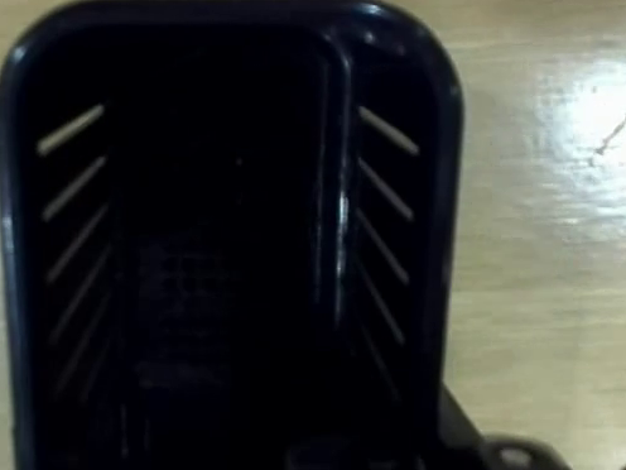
the depth at the tray at (222, 178) (centimetres)? Format: JSON
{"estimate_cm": 22.2}

Please verify whether the lens is less than 15 cm from the surface at (549, 426). Format: JSON
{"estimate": false}

Tell me the distance from the viewpoint to the surface at (619, 84). (Unit: centimetres) Format: JSON
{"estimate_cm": 27.3}

